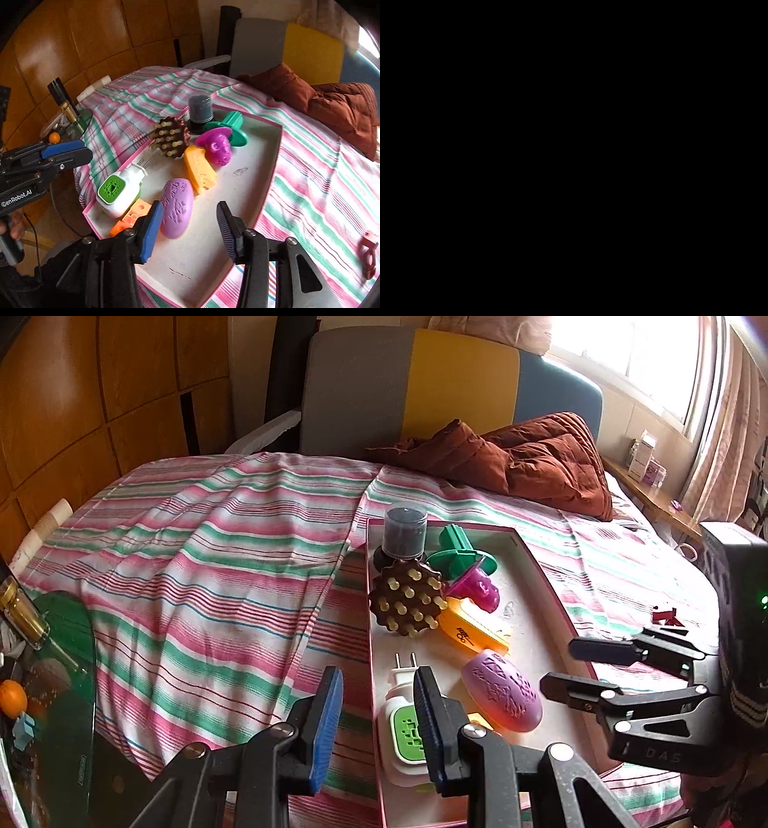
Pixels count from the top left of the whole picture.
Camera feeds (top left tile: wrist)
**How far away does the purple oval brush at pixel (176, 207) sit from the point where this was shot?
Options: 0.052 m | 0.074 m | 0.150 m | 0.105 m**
0.150 m

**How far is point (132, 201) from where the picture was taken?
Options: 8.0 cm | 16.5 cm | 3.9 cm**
16.5 cm

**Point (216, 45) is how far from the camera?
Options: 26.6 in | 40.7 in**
40.7 in

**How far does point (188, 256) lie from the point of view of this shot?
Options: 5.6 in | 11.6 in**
5.6 in

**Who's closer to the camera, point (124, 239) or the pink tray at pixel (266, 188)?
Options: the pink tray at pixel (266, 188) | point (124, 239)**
point (124, 239)

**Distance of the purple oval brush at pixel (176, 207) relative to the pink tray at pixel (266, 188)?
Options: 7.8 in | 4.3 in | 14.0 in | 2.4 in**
4.3 in

